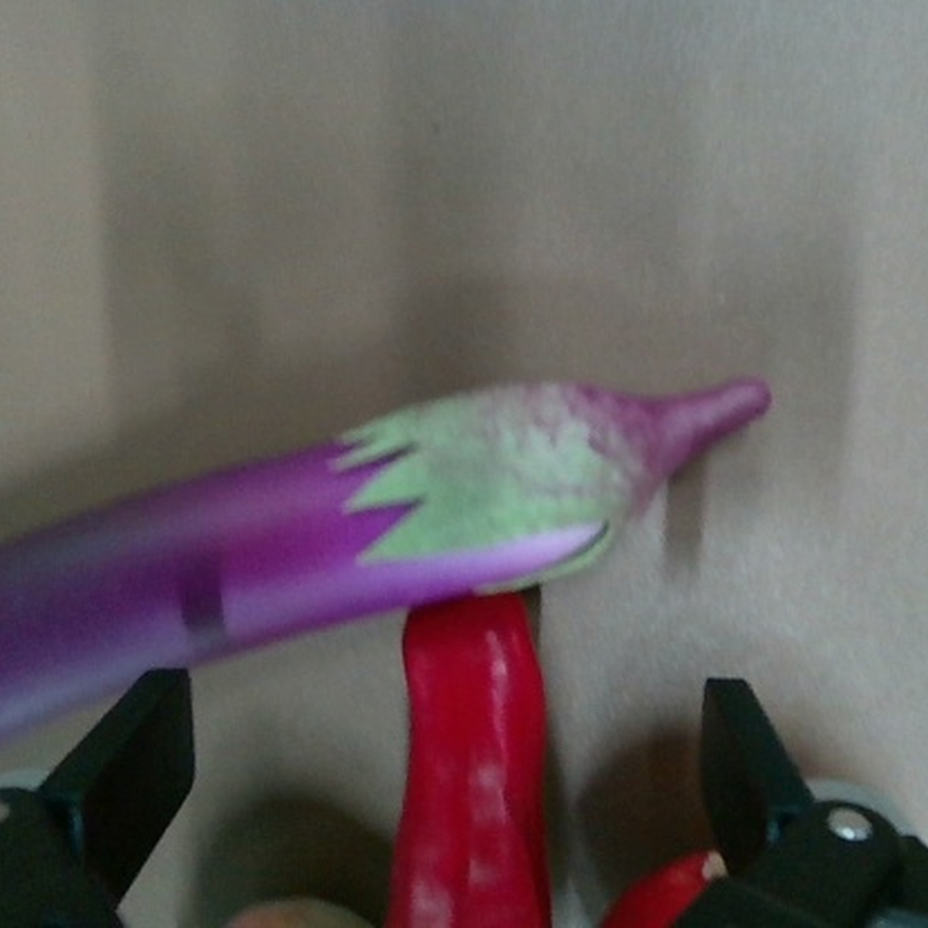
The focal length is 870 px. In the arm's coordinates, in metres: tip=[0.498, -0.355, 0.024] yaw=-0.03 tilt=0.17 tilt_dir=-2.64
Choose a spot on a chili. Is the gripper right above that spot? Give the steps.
Chili: pixel (475, 794)
Going straight down, the gripper lands at: (449, 728)
Offset right in the image ≈ 0.007 m
Offset up in the image ≈ -0.008 m
Image right, in the arm's axes = (cos(yaw), sin(yaw)) = (cos(-0.03), sin(-0.03)) = (1.000, -0.030)
Image up, in the arm's axes = (-sin(yaw), cos(yaw)) = (0.030, 1.000)
Move = offset right × image right + offset up × image up = 0.007 × (1.000, -0.030) + (-0.008) × (0.030, 1.000) = (0.007, -0.008) m
Target = tip + move = (0.498, -0.355) + (0.007, -0.008) = (0.505, -0.363) m
Length of the move = √(0.007² + (-0.008)²) = 0.011 m
Lined up (within 0.02 m)? 0.011 < 0.02, so yes
